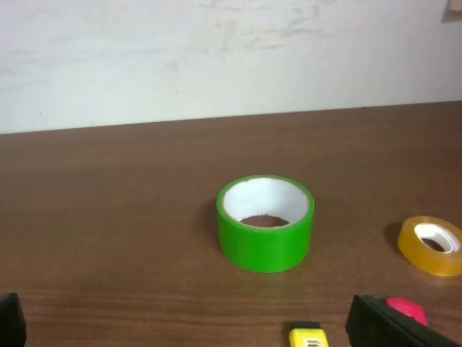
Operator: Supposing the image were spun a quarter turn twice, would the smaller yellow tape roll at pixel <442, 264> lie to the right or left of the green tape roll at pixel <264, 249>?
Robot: Left
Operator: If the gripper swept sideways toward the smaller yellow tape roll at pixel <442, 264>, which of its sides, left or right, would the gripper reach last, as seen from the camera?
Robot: Right
